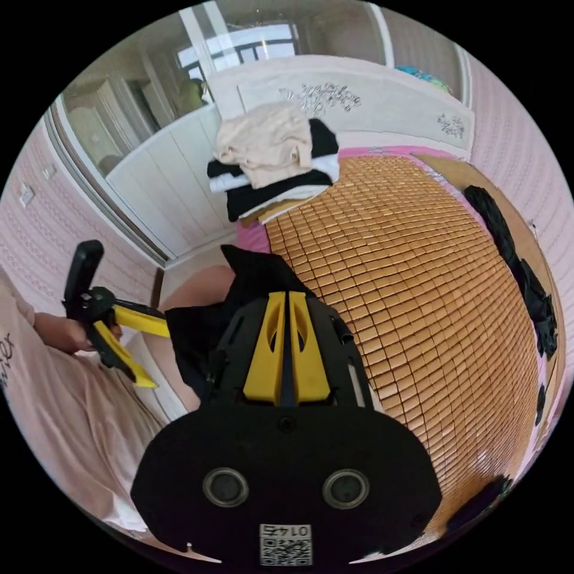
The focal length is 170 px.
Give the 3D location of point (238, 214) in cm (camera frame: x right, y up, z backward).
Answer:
(-14.5, 24.8, -48.8)

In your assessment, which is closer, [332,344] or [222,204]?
[332,344]

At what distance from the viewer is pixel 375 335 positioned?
32.6 cm

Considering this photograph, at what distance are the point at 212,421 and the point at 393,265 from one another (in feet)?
1.57

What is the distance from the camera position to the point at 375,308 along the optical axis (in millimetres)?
350

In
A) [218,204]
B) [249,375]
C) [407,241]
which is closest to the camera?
[249,375]

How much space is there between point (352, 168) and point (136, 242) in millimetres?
1629

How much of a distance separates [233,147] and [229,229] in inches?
42.06

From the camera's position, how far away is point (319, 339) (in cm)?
8.1

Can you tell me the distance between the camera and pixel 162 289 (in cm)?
132.3

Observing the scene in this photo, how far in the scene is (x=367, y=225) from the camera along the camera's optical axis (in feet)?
1.49

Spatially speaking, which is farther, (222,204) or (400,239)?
(222,204)

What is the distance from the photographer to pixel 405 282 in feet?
1.18

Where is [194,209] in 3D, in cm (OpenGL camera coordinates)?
(-67.0, 62.2, -107.0)

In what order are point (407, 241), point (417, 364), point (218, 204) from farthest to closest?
point (218, 204), point (407, 241), point (417, 364)

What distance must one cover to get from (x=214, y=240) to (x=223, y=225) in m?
0.18

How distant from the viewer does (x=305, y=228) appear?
1.586 feet

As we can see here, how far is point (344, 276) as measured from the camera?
0.40m

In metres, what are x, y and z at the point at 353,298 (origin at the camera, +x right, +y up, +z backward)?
(0.159, -0.012, -0.371)

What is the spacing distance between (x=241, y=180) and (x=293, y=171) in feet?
0.46

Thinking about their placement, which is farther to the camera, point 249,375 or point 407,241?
point 407,241

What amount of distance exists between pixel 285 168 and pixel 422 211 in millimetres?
516

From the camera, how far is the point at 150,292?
1.22m
